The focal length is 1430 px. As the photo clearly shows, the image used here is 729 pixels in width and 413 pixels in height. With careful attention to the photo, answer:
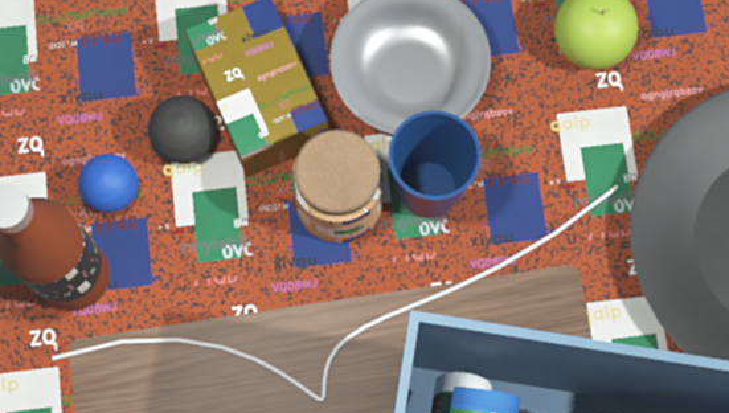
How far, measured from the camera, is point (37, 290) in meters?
1.093

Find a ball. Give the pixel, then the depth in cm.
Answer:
[181, 129], 115.0 cm

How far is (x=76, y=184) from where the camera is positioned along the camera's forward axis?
119.7 cm

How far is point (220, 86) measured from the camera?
1152 mm

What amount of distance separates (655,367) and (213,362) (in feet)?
1.220

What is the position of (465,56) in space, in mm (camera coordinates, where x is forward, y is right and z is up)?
(1210, 85, 127)

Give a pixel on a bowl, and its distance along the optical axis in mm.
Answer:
(409,56), 1220 mm

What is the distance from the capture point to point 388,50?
48.09 inches

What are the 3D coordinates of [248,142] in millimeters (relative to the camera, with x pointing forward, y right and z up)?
(1140, -92, 51)

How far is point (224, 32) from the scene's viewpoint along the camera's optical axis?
1163 mm

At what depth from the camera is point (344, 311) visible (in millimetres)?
1170

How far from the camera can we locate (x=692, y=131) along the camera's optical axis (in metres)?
1.188

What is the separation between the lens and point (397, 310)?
1167 mm
